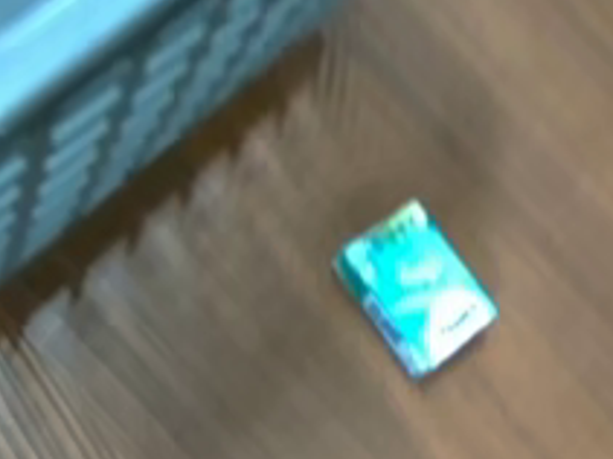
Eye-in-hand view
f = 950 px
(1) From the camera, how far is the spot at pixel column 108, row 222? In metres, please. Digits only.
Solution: 0.465
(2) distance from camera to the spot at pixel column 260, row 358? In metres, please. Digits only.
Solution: 0.461
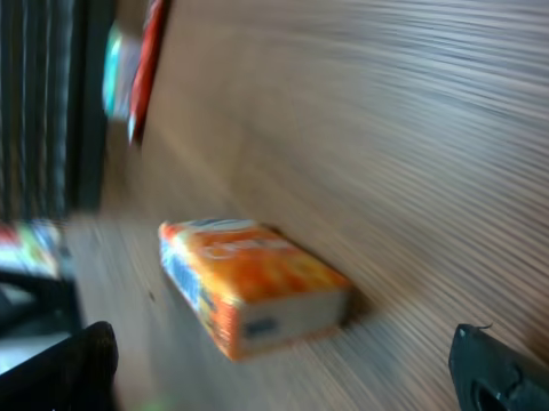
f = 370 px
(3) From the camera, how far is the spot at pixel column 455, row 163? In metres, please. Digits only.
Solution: 0.108
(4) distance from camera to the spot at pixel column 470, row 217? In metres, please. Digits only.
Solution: 0.105
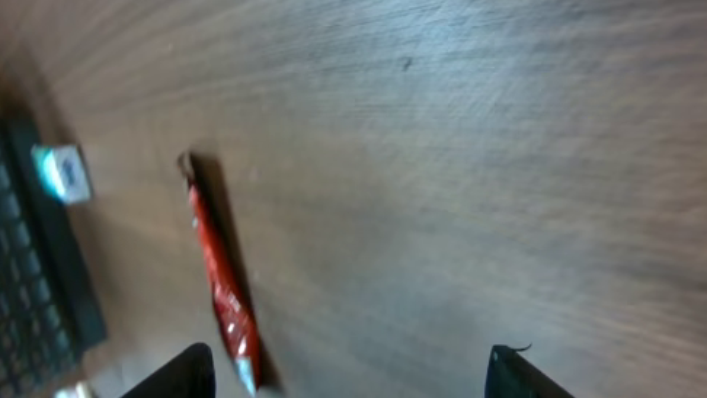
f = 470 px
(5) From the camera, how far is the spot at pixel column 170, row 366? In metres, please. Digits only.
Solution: 0.079
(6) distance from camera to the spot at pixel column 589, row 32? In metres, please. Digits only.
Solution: 0.104
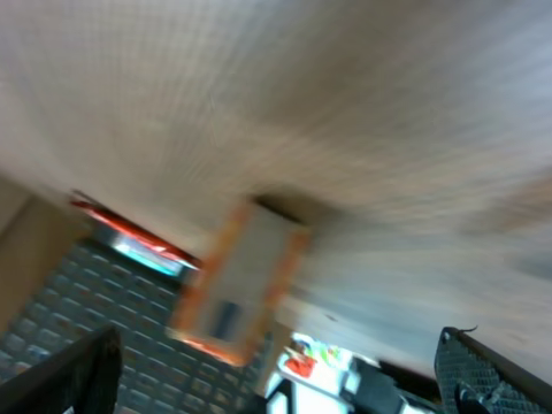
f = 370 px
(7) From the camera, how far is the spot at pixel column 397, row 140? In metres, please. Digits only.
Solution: 0.066
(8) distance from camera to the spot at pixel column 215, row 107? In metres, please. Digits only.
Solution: 0.084
